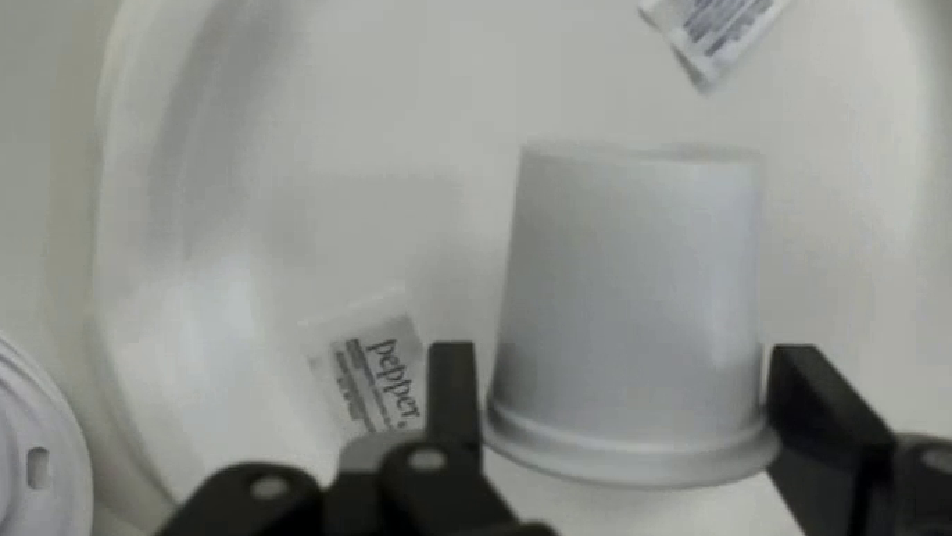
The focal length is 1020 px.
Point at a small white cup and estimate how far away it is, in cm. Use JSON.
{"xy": [627, 347], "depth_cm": 15.8}
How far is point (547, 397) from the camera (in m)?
0.165
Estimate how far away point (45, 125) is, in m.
0.199
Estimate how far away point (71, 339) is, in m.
0.219
